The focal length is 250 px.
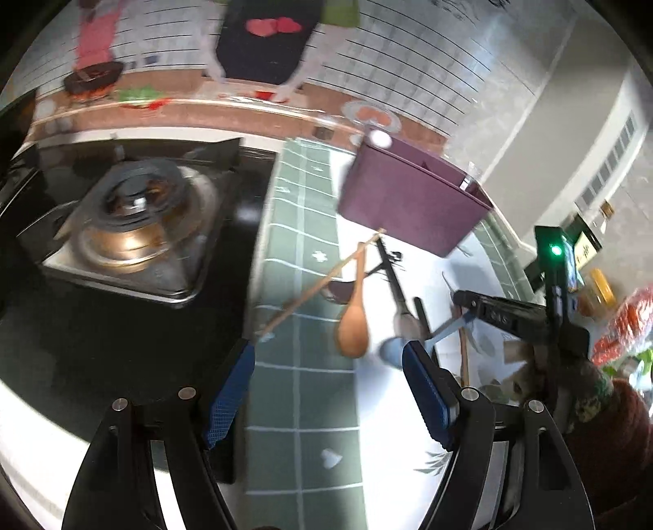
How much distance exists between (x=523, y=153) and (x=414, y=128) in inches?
10.12

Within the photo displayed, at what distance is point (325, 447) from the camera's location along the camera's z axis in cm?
14.8

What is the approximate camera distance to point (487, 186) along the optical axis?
0.48 metres

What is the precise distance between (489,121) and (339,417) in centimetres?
58.4

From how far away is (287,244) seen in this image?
249mm

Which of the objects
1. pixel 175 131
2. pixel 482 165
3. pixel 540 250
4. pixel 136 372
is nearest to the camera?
pixel 136 372

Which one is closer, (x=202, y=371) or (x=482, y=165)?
(x=202, y=371)

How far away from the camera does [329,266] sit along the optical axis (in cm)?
25.4

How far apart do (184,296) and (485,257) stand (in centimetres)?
46.0

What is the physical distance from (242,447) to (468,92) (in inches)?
23.85

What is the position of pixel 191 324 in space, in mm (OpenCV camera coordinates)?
(-103, 37, 169)

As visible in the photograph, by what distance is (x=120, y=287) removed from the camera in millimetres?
158

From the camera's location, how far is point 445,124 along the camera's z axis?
1.298 ft

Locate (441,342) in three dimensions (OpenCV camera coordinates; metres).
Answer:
(0.122, 0.072, 0.242)

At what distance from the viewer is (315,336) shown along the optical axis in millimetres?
201

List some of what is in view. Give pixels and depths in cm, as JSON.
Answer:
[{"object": "gas stove", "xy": [134, 228], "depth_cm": 16.7}, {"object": "purple utensil holder", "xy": [408, 204], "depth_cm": 28.0}, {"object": "pale blue spoon", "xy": [387, 351], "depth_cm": 21.3}, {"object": "wooden spoon", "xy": [354, 321], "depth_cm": 21.6}, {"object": "chopstick", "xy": [318, 285], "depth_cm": 23.3}]

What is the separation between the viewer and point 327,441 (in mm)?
152

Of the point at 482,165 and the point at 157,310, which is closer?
the point at 157,310
